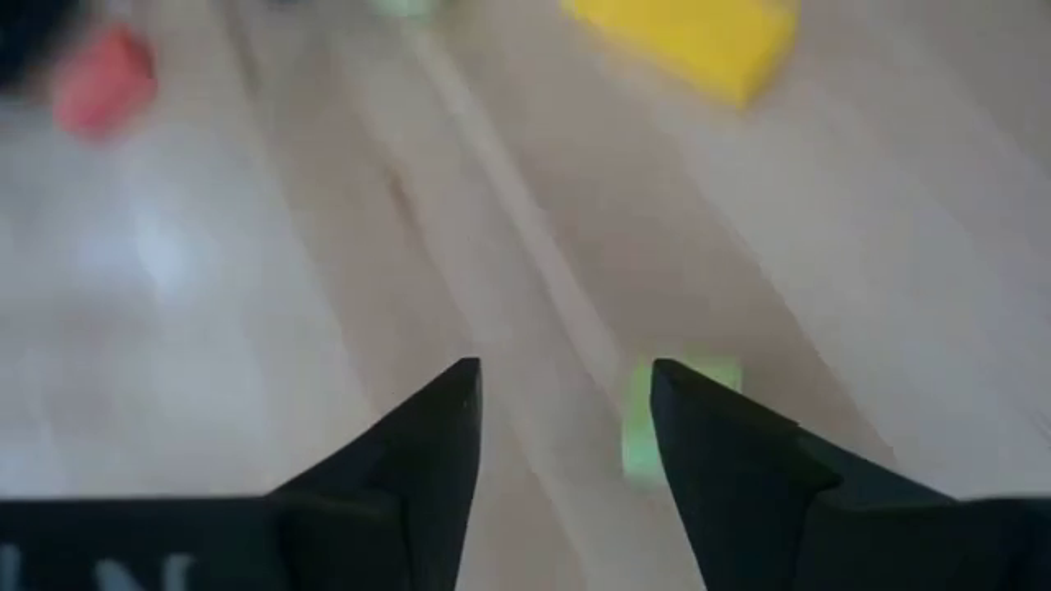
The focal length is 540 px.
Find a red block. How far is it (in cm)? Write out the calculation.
Location: (104, 91)
Opposite edges: (57, 123), (149, 48)
Size in the image = sqrt((149 - 57)**2 + (123 - 48)**2) = 119 px
Physical size ~ 6.8 cm
Depth = focal length * physical size / size in the image = 540 * 6.8 / 119 = 30.9 cm
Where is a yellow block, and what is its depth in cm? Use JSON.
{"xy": [720, 40], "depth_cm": 15.5}
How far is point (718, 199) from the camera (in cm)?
16.1
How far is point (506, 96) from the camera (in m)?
0.20
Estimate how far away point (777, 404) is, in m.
0.15
